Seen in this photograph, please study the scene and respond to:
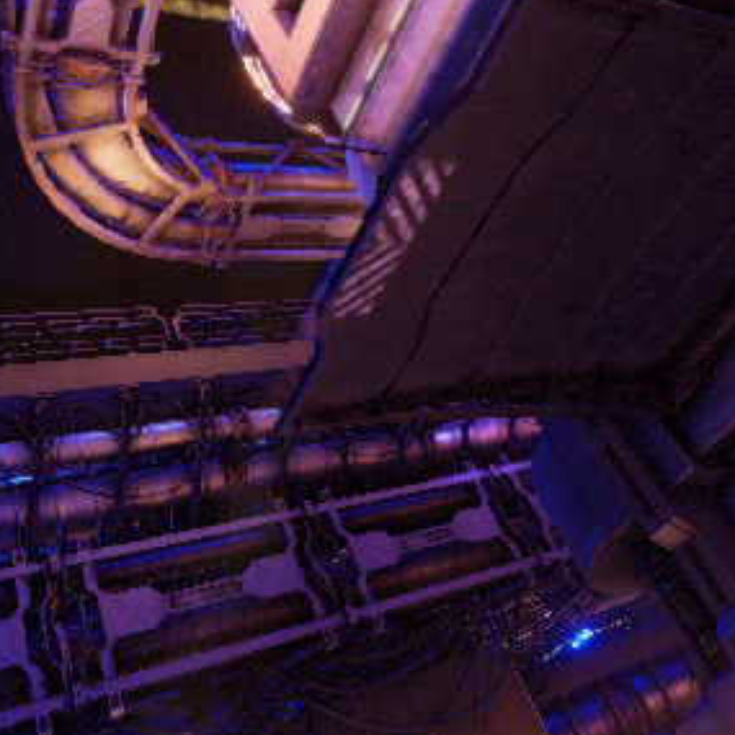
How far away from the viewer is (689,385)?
807 cm

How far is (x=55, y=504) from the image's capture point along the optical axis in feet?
51.4

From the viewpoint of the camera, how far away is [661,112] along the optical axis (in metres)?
5.08

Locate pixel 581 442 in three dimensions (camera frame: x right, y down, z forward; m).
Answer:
(2.27, 0.72, 9.15)

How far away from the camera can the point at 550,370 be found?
755 centimetres

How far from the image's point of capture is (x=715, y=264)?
702 centimetres

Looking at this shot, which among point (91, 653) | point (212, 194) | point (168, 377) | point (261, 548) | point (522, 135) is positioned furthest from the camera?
point (212, 194)

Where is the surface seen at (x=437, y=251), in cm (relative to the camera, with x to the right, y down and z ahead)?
(44, -77, 524)

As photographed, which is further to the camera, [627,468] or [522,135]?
[627,468]

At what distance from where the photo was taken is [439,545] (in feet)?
61.2

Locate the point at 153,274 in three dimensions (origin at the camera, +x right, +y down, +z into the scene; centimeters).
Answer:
(-1877, -842, 7145)

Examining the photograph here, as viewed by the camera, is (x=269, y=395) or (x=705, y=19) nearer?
(x=705, y=19)

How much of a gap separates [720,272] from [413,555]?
12.6 metres

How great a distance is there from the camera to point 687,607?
32.4ft

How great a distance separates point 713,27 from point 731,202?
2354mm

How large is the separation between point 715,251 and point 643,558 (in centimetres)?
376

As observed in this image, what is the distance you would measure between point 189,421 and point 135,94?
6726 mm

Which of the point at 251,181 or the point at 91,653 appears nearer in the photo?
the point at 91,653

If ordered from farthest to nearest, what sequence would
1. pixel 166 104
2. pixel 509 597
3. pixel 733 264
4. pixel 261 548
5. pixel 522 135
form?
1. pixel 166 104
2. pixel 509 597
3. pixel 261 548
4. pixel 733 264
5. pixel 522 135

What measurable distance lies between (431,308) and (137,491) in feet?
39.5

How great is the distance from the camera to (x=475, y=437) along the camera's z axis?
21.2 m

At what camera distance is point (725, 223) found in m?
6.56

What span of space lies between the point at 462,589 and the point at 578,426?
978cm
